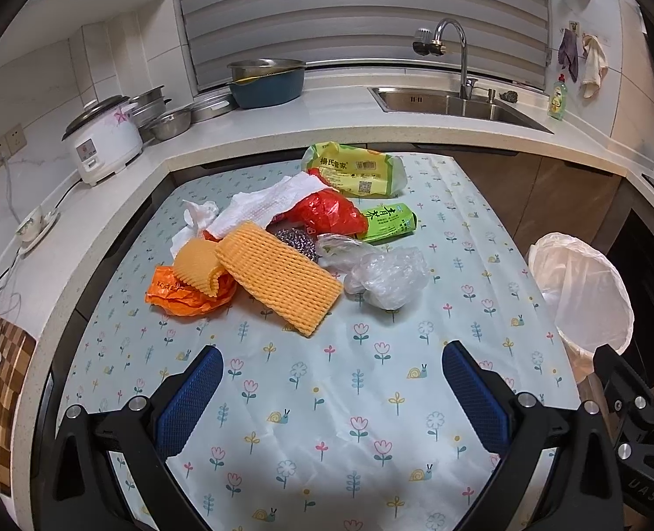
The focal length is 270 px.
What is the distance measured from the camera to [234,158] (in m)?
0.578

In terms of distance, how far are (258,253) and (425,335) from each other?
0.637ft

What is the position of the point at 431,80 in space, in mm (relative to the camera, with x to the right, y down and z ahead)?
(431, -765, 859)

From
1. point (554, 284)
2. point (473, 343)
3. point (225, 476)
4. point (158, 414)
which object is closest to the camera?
point (158, 414)

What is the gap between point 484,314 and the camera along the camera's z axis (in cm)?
26.1

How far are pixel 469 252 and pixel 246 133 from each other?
0.556 metres

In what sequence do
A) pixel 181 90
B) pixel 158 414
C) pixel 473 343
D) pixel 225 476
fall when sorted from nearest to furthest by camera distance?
pixel 158 414, pixel 225 476, pixel 473 343, pixel 181 90

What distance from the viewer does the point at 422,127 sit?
51.1 cm

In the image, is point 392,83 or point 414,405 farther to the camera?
point 392,83

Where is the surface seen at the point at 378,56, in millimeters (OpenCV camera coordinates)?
(209, -861, 849)

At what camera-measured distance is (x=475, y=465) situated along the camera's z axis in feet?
0.517

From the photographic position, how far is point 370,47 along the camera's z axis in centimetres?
81.8

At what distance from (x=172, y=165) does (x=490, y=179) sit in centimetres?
83.6

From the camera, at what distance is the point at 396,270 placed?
253mm

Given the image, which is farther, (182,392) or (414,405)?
(414,405)

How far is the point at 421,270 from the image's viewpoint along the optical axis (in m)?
0.253

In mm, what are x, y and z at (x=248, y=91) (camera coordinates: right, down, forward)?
(-256, -566, 716)

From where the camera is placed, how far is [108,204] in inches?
17.64

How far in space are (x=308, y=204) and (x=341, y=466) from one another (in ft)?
0.903

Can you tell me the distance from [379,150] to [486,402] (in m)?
0.593

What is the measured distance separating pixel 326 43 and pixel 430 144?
71.8 centimetres

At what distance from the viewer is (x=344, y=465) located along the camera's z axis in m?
0.180

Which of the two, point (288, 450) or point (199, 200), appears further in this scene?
point (199, 200)
